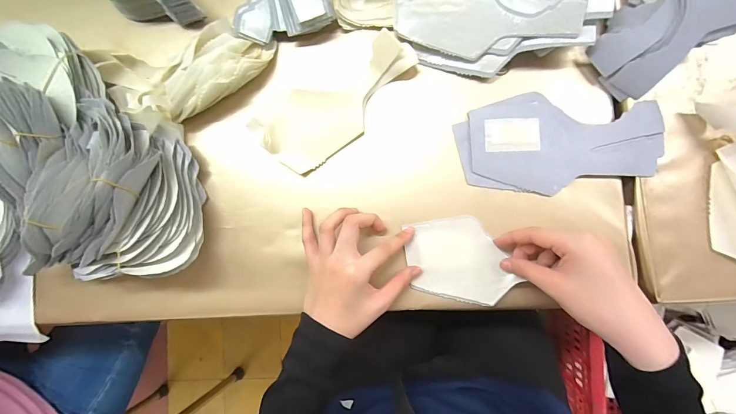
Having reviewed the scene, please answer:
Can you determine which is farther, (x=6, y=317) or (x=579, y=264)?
(x=6, y=317)

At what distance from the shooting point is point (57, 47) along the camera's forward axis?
13.71 inches

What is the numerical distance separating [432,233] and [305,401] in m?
0.206

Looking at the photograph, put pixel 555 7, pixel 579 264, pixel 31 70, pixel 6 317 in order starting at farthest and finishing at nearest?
pixel 6 317
pixel 31 70
pixel 555 7
pixel 579 264

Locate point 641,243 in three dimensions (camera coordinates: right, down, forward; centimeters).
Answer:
(27.8, 3.7, 33.8)

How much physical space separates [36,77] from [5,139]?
0.259 ft

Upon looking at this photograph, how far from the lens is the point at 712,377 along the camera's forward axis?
0.561 meters

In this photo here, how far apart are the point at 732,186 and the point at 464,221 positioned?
9.93 inches

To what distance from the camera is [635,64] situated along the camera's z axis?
32.5 cm

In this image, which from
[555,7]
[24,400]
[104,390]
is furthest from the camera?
[104,390]

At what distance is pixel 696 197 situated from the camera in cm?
33.5

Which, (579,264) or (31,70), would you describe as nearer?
(579,264)

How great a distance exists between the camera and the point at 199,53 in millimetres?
352

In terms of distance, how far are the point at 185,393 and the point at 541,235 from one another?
48.13 inches

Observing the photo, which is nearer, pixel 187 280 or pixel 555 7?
pixel 555 7

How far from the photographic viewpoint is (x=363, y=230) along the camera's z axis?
36.9cm

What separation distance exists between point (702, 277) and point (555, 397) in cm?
20.9

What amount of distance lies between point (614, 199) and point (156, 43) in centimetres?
54.4

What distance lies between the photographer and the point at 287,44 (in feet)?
1.279

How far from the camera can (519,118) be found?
0.349 m

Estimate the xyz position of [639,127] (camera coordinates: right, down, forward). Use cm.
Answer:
(27.6, -8.1, 33.8)

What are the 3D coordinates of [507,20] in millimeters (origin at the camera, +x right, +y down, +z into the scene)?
(140, -186, 333)

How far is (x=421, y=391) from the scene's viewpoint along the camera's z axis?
0.374 m
